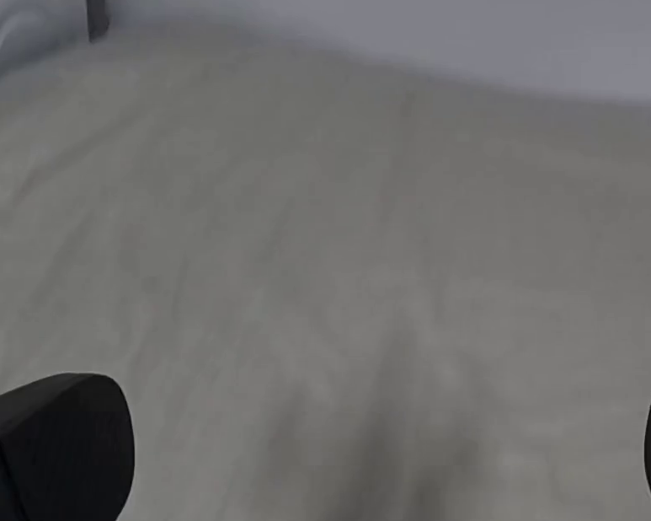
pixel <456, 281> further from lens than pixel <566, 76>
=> No.
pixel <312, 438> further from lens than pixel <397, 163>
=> No.
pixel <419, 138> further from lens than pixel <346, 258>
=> Yes.
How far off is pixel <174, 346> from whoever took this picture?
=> The camera is 0.419 m from pixel <174, 346>.
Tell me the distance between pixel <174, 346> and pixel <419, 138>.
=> About 0.505 m.
